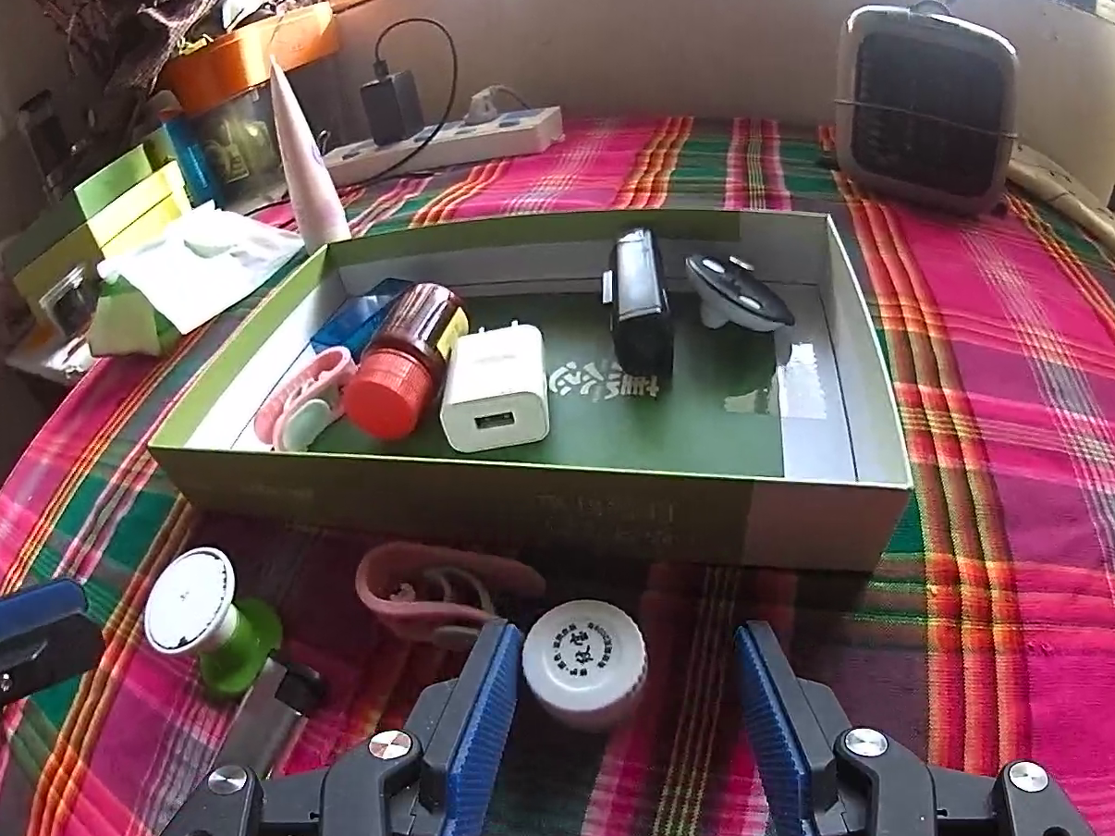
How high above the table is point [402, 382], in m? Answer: Roughly 0.027m.
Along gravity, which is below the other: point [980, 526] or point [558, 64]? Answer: Point [980, 526].
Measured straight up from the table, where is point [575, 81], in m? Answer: Roughly 0.034m.
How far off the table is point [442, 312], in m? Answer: Roughly 0.028m.
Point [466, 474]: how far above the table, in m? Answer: Roughly 0.033m.
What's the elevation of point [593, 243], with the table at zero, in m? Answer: Roughly 0.022m.
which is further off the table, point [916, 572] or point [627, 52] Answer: Point [627, 52].
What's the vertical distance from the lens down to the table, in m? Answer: Roughly 0.130m.
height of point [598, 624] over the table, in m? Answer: Roughly 0.018m.
